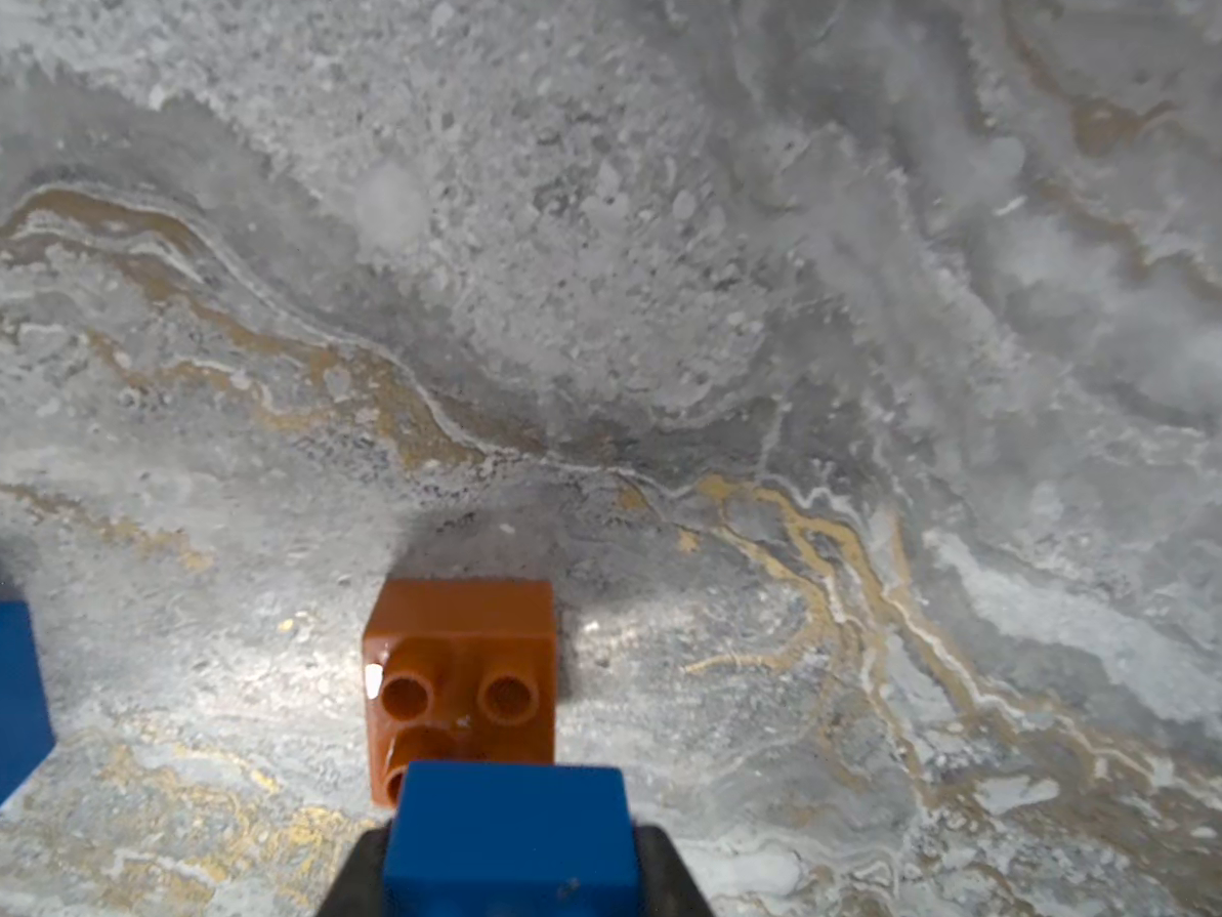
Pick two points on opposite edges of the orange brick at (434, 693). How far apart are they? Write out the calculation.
Physical size ≈ 3.1 cm
Opposite edges: (366, 693), (556, 693)
Size in the image = 556 − 366 = 190 px
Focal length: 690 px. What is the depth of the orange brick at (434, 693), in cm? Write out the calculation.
Depth = focal length × physical size / size in the image = 690 × 3.1 / 190 = 11.3 cm
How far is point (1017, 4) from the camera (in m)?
0.103
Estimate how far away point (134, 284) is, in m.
0.115
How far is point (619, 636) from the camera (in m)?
0.132
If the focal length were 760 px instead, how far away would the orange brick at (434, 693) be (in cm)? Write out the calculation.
Depth = focal length × physical size / size in the image = 760 × 3.1 / 190 = 12.4 cm
